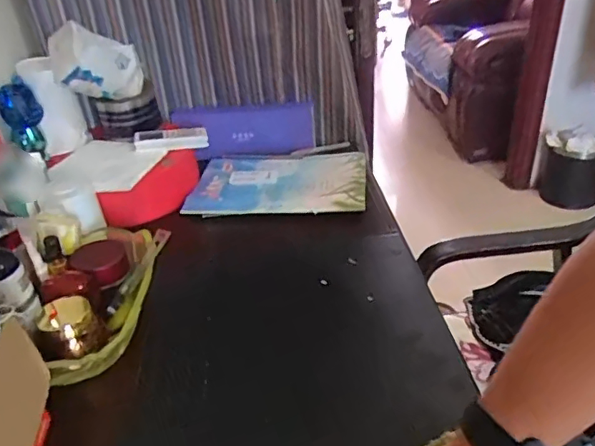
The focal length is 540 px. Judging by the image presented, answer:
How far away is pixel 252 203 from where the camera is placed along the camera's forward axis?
0.87 meters

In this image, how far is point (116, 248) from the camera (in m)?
0.71

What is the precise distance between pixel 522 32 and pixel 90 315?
2.54 meters

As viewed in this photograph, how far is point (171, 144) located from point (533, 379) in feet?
2.33

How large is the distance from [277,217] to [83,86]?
372mm

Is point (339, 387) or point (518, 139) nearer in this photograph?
point (339, 387)

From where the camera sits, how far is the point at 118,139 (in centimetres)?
91.8

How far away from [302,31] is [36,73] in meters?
0.45

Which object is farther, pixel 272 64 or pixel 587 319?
pixel 272 64

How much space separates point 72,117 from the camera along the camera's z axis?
88.6cm

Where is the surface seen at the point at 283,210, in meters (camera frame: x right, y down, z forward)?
(-0.022, -0.019, 0.846)

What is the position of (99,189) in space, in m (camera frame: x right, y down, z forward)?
(-0.289, -0.048, 0.788)

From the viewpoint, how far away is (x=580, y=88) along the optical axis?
214.2cm

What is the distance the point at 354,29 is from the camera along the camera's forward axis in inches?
50.28

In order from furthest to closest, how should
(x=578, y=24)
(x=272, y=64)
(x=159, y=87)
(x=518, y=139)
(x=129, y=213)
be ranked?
(x=518, y=139) > (x=578, y=24) > (x=159, y=87) > (x=272, y=64) > (x=129, y=213)

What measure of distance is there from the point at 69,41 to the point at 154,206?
0.28 metres

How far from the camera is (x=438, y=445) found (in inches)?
18.83

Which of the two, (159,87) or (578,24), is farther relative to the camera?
(578,24)

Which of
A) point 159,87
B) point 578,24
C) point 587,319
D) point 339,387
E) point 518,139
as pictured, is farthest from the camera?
point 518,139

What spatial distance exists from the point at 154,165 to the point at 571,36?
5.934ft

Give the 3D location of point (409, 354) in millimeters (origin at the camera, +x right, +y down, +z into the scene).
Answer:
(149, 175, 708)

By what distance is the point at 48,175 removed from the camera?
0.79 m

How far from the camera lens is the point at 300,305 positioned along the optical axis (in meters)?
0.75
